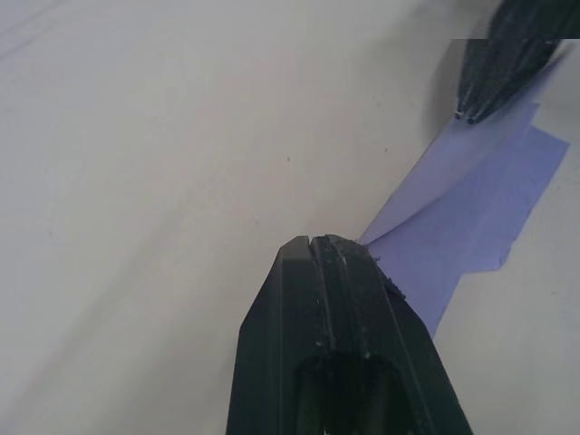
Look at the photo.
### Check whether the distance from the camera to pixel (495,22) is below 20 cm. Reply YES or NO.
YES

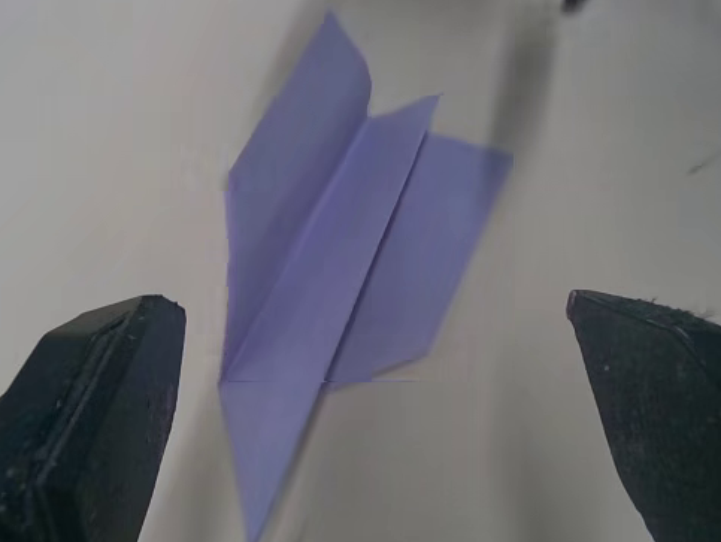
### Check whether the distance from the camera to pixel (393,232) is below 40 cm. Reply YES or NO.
YES

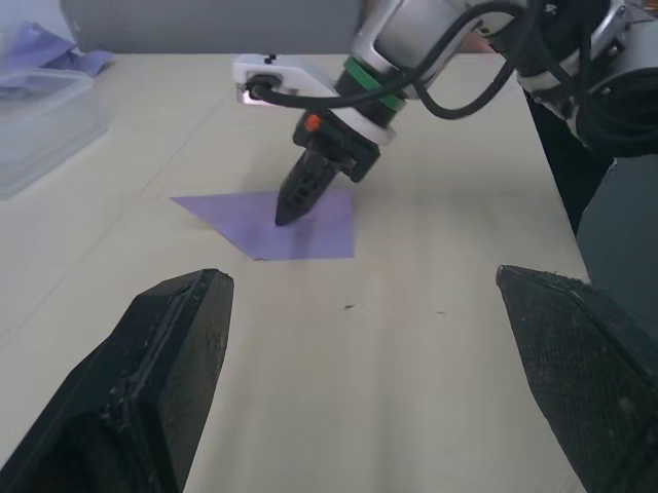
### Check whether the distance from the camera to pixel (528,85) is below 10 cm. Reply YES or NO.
NO

